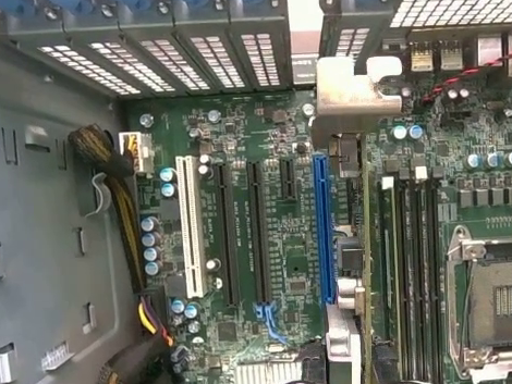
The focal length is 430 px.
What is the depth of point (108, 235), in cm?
24.1
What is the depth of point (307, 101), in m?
0.27
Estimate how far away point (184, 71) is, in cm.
21.3
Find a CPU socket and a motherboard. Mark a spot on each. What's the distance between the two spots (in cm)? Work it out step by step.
CPU socket: pixel (503, 298), depth ≈ 27.9 cm
Motherboard: pixel (487, 176), depth ≈ 27.3 cm
Gap across the image ≈ 8.0 cm
Depth gap = 27.9 − 27.3 = 0.6 cm
Distance = √(gap across the image² + depth gap²) = √(8.0² + 0.6²) = 8.0 cm
